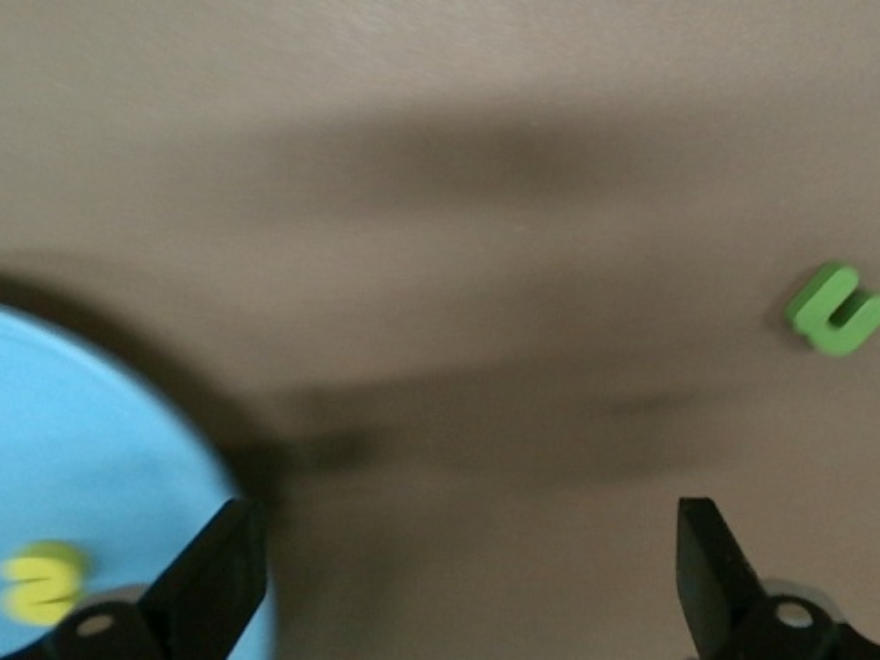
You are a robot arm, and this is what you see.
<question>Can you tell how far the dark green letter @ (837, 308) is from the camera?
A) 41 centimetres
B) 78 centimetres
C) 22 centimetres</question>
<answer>C</answer>
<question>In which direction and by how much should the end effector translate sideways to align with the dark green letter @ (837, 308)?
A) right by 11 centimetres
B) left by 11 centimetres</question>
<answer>A</answer>
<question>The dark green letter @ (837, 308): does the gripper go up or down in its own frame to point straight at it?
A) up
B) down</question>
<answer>A</answer>
